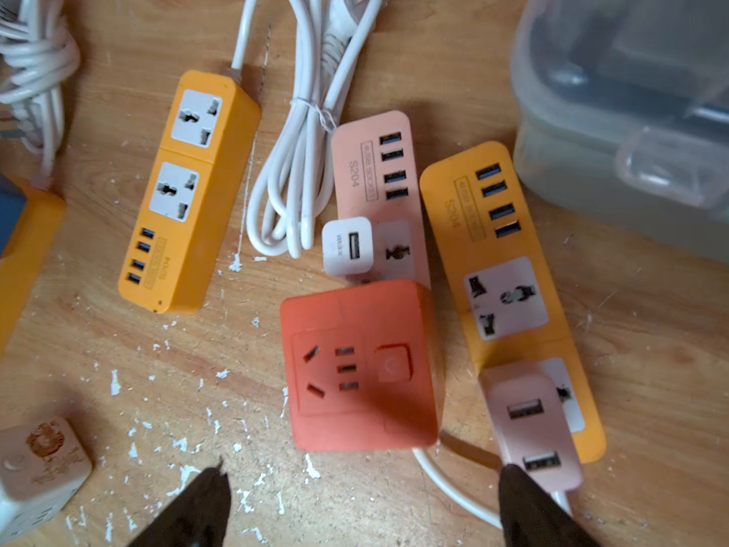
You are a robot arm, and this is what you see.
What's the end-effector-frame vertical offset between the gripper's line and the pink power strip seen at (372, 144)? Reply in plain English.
Just 7.2 centimeters up.

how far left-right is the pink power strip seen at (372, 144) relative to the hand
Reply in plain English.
0.5 centimeters to the right.

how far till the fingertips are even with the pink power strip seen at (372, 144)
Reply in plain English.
15.1 centimeters ahead.

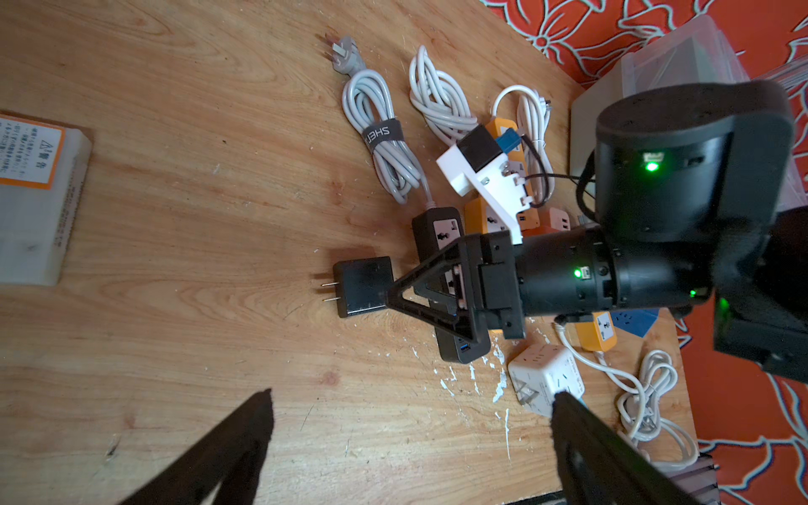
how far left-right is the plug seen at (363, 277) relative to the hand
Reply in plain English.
4.1 centimeters to the left.

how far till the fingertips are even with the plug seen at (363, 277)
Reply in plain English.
15.6 centimeters ahead.

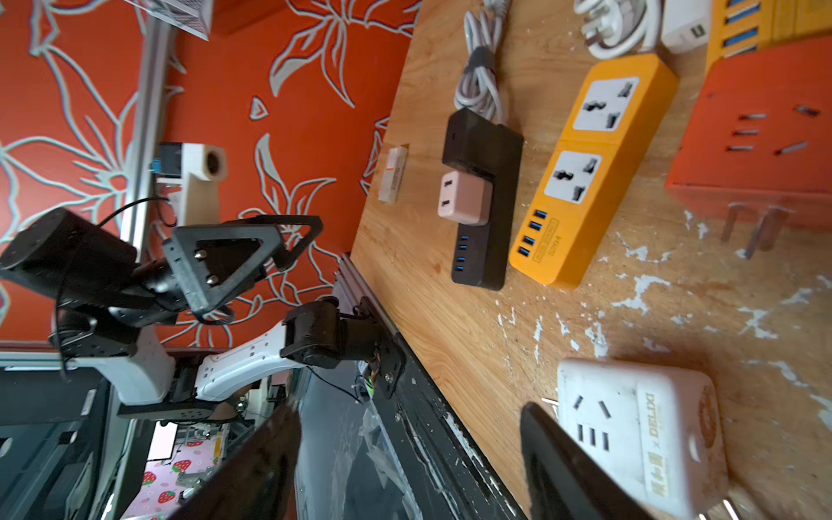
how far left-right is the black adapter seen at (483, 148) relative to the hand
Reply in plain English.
7.1 centimeters to the right.

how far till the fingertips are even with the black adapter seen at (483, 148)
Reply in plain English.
23.2 centimeters ahead.

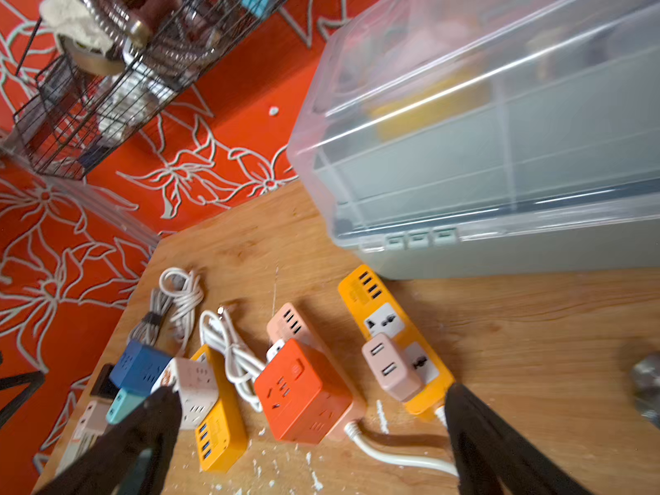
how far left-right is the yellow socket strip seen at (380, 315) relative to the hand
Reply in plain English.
7.4 centimeters to the right.

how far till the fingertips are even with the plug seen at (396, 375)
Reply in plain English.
8.8 centimeters ahead.

